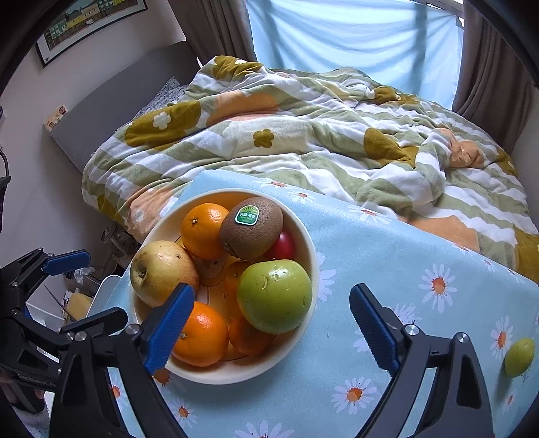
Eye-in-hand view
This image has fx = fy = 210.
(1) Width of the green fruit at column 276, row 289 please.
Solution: Maybe 2 in.
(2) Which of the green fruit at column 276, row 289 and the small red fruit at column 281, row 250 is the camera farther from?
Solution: The small red fruit is further away.
